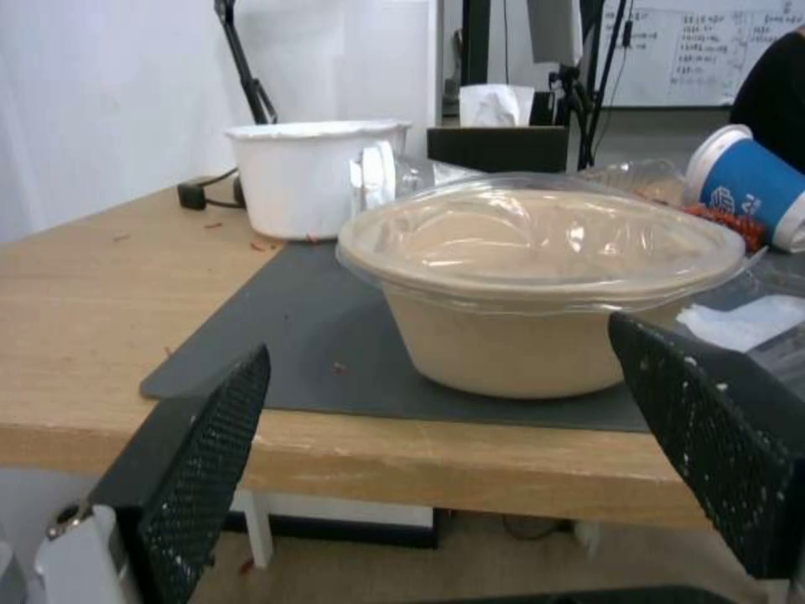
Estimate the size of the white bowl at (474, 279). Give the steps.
Physical span ≈ 16.4 cm
Opposite edges: (339, 251), (672, 320)
Apparent span = sqrt((672 - 339)^2 + (320 - 251)^2) = 340 px
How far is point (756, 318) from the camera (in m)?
0.29
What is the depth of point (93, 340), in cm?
29.7
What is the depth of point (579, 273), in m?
0.25
